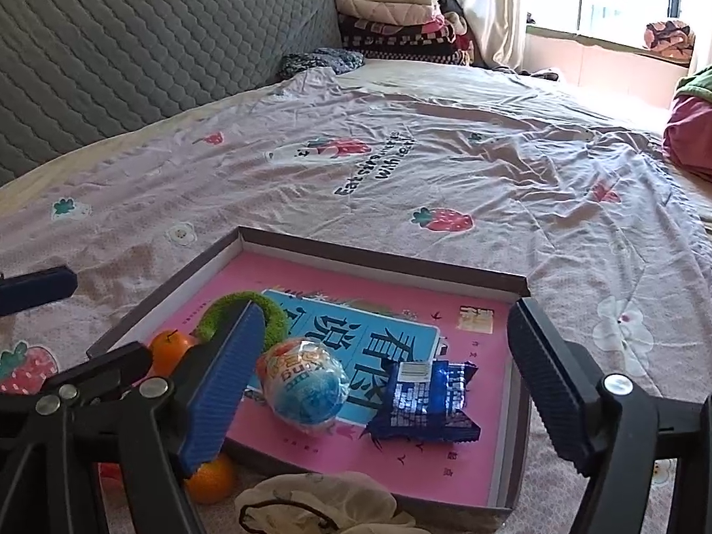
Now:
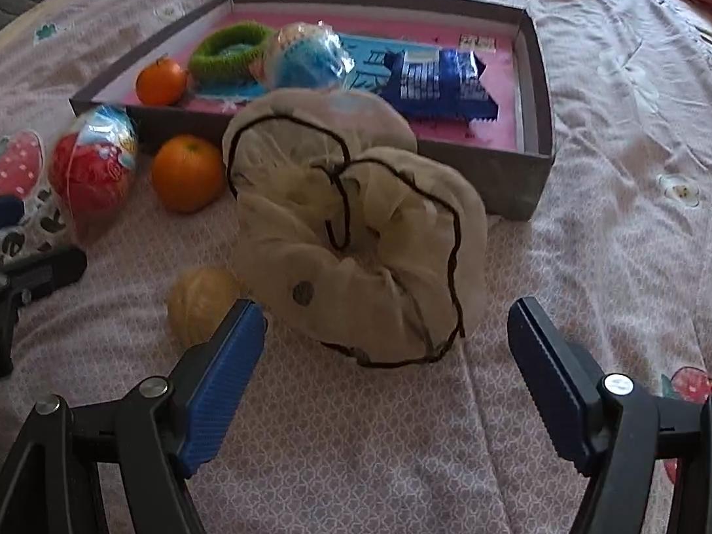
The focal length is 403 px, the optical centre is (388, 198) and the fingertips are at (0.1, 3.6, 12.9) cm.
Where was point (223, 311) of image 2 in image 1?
out of view
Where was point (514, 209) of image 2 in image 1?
[482, 529]
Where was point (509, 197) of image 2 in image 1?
[477, 525]
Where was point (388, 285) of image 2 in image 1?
out of view
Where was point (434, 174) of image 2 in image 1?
out of view
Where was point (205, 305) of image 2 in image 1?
out of view
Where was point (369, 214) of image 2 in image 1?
out of view
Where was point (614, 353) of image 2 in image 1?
out of view
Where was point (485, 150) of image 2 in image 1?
[456, 504]
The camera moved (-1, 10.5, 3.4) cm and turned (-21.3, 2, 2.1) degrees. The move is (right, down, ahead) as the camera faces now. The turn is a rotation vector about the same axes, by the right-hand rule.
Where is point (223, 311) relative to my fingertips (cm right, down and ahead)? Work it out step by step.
Same point in image 1: out of view, so can't triangulate
Depth: about 13.6 cm
Right of the camera: about -6.1 cm
Down from the camera: about 4.2 cm
From the fingertips = (right, down, depth) - fingertips = (-6.1, 4.2, 13.6) - (0.1, 3.6, 12.9) = (-6.2, 0.6, 0.7) cm
Between the fingers? no
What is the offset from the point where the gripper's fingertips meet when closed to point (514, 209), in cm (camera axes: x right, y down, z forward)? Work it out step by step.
Same point in image 1: (482, 529)
Lens distortion: too large to triangulate
Depth: about 18.5 cm
Right of the camera: about 6.0 cm
Down from the camera: about 0.5 cm
From the fingertips = (right, down, depth) - fingertips = (6.0, 0.5, 18.5) - (0.1, 3.6, 12.9) = (5.9, -3.1, 5.6) cm
Between the fingers? no
